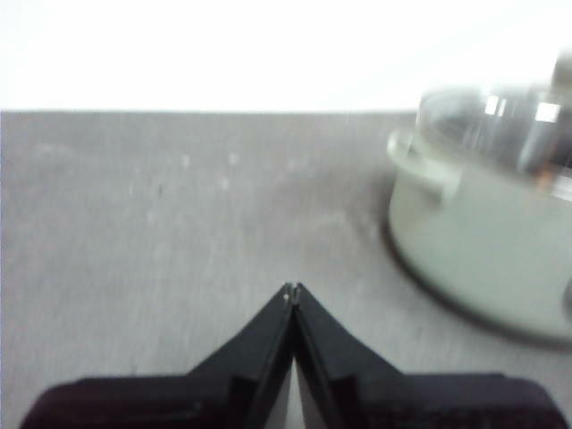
the pot at pixel (483, 241) left or right of hand ... Right.
the pot at pixel (483, 241) approach-axis distance ahead of gripper ... 0.16 m.
